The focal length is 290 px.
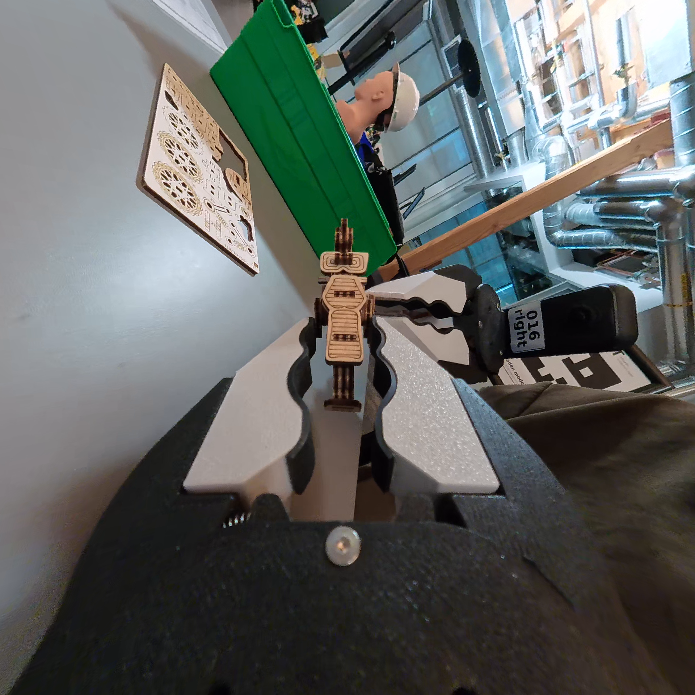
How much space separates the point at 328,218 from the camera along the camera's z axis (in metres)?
0.383

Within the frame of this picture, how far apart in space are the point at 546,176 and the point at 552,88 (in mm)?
1065

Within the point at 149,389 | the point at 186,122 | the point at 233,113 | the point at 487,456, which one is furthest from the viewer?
the point at 233,113

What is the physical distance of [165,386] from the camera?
12.5 centimetres

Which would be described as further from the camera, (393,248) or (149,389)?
(393,248)

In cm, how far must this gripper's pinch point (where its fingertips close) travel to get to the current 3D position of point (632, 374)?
81.5

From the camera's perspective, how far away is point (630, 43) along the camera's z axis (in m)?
1.921

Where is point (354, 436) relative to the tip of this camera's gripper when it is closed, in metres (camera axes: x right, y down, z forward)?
(0.006, 0.099, 0.126)

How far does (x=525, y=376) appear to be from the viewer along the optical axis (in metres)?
0.734

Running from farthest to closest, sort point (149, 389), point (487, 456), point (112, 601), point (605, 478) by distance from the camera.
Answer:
point (605, 478), point (149, 389), point (487, 456), point (112, 601)

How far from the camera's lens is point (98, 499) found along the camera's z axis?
0.294 feet

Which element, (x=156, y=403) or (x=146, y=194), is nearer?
(x=156, y=403)

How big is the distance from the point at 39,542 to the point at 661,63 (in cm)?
311.8

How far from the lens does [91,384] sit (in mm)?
100

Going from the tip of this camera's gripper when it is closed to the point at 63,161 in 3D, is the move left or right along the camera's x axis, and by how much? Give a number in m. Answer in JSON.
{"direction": "left", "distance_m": 0.121}

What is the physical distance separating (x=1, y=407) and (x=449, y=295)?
216 millimetres

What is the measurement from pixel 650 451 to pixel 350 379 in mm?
312

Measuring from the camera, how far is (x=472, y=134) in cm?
479.2

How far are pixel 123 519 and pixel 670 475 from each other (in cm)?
36.6

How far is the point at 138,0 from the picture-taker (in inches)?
9.48

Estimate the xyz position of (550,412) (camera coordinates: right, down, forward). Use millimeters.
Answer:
(225, 72, 323)

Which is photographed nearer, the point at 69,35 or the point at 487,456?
the point at 487,456

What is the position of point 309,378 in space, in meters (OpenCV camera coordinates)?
(-0.015, 0.013, 0.118)

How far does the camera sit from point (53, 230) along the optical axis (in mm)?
109

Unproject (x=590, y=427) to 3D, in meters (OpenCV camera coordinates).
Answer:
(0.245, 0.081, 0.294)

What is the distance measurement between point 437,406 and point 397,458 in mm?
22

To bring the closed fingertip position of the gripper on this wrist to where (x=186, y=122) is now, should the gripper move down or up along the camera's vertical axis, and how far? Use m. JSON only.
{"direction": "up", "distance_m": 0.161}
